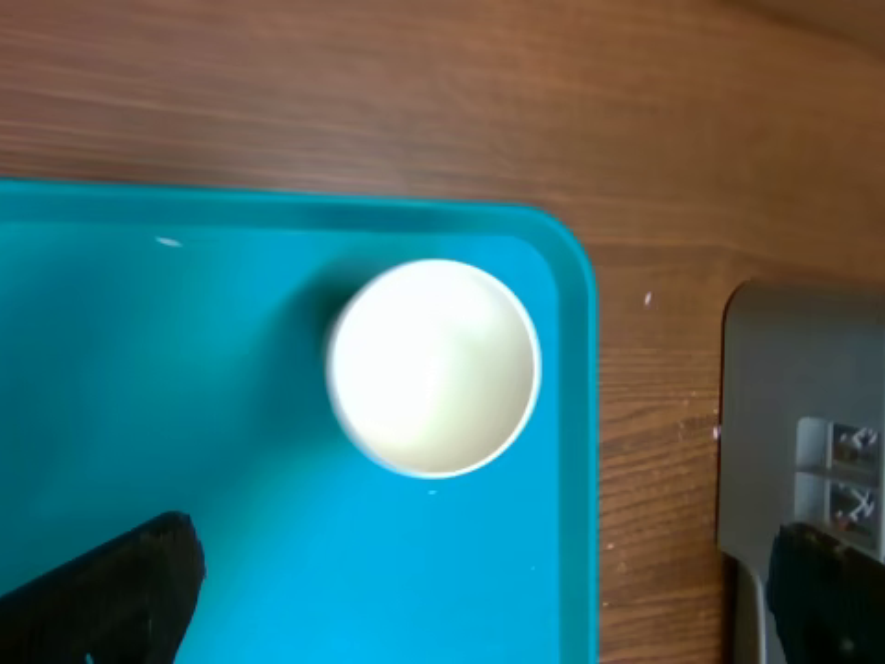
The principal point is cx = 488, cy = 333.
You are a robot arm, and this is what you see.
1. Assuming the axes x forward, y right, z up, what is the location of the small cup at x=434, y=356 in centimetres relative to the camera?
21.0, -1.8, -0.8
